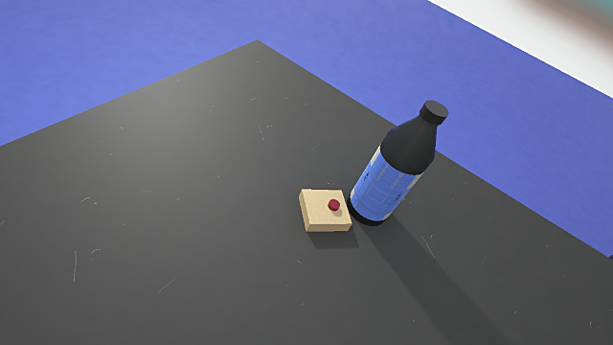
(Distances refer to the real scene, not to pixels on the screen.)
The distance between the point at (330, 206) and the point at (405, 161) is 5.0 in.
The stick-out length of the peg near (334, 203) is 0.3 in.
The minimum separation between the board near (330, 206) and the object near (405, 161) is 0.5 in.
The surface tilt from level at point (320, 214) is 0 degrees.
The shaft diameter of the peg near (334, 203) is 0.7 in.
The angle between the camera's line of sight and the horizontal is 45 degrees.
